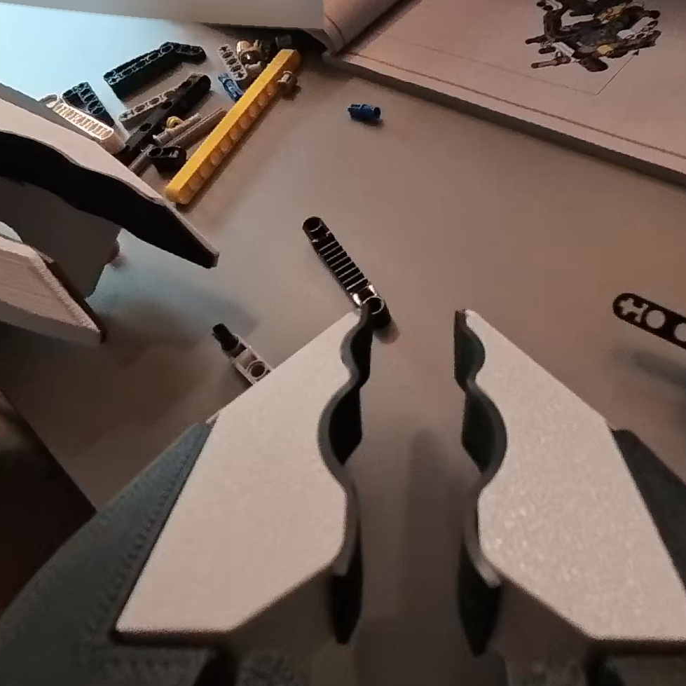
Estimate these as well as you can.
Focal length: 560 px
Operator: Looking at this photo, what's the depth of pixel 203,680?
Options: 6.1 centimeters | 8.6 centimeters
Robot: 6.1 centimeters
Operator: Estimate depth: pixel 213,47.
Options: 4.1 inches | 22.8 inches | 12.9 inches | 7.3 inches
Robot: 12.9 inches
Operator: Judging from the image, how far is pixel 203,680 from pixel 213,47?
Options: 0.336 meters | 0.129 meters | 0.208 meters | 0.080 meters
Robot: 0.336 meters
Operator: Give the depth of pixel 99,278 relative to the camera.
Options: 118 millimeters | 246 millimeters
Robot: 246 millimeters
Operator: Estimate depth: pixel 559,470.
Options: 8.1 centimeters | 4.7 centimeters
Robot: 8.1 centimeters
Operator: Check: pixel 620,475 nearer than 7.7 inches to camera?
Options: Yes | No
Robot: Yes
